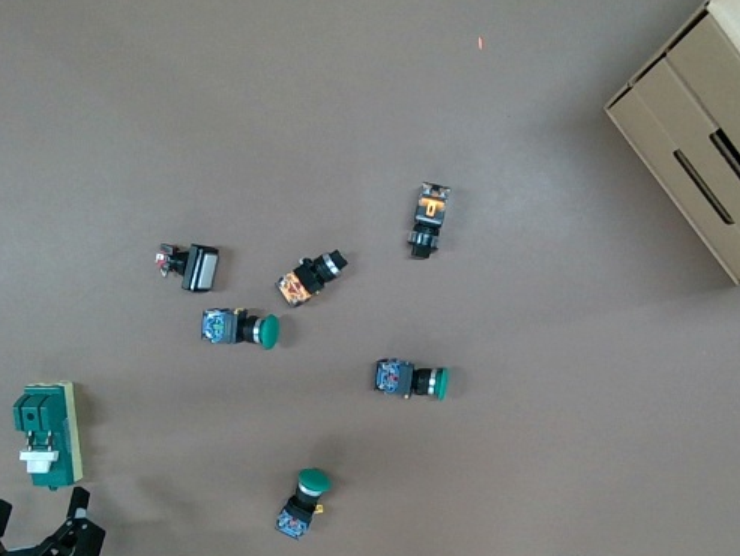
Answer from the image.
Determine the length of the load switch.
4.8 inches.
